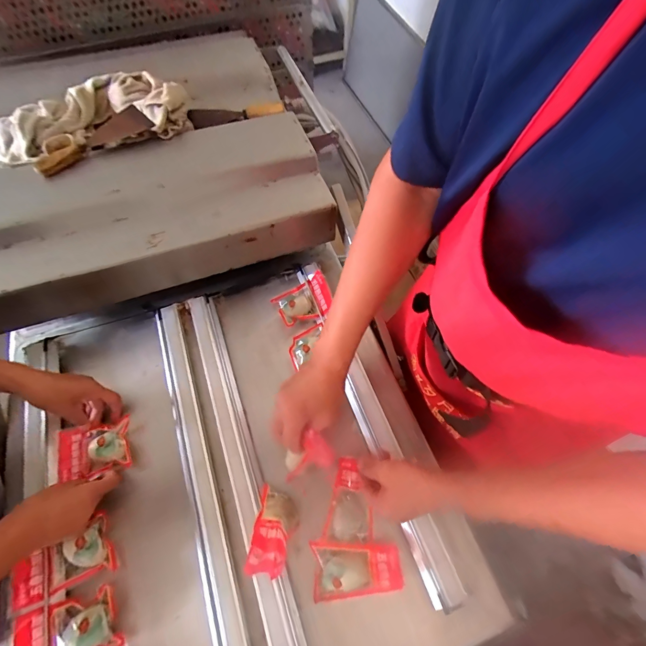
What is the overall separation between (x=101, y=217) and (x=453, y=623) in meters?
0.815

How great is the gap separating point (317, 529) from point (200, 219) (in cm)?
54.4

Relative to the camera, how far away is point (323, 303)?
0.666 meters

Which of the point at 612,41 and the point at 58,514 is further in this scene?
the point at 58,514

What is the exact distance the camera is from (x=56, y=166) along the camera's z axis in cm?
59.1

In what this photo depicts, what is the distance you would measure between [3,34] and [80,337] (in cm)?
73.3

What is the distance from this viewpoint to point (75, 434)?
55.1 centimetres

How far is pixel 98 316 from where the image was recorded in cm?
67.1

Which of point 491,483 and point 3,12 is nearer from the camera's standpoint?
point 491,483

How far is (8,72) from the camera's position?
73.6cm

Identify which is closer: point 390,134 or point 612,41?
point 612,41

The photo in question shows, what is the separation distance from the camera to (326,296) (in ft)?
2.177

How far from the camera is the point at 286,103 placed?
731mm

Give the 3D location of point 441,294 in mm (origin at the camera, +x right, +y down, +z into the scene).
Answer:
(129, -31, 373)

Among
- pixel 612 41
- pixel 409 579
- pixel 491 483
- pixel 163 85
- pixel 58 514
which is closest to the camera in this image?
pixel 612 41

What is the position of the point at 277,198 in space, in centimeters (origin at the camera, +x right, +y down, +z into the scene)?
(-8.5, -23.3, 64.1)

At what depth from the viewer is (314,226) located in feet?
2.134

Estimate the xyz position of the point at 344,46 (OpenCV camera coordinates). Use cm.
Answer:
(12.5, -158.6, 196.6)

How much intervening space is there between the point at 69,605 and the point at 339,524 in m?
0.373

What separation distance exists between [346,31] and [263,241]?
196.8 cm

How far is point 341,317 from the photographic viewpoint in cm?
43.6

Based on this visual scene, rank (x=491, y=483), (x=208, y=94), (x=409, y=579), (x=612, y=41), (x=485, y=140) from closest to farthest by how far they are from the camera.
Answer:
(x=612, y=41), (x=485, y=140), (x=491, y=483), (x=409, y=579), (x=208, y=94)

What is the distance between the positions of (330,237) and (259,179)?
0.170 meters
